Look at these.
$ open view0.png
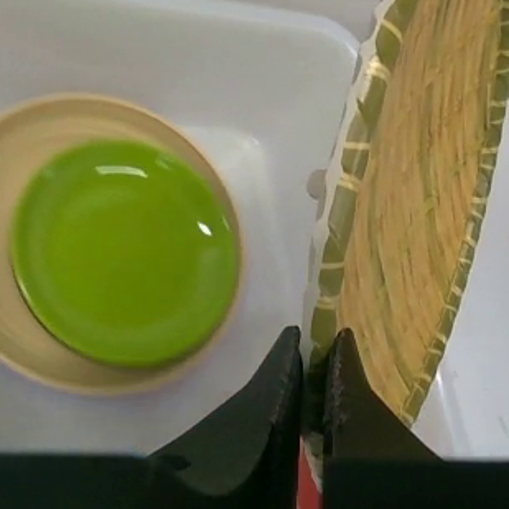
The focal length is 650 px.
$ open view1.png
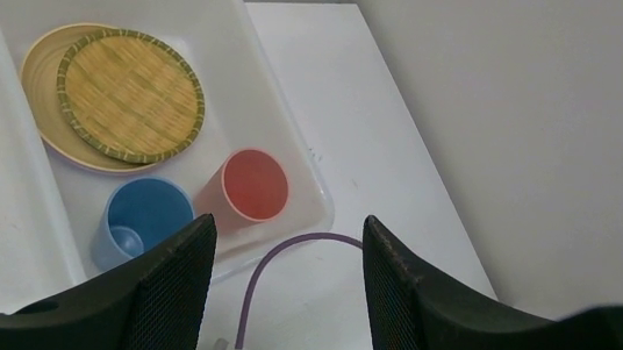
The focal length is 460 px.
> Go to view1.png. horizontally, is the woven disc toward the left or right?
Left
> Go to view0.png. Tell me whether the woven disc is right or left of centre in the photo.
Right
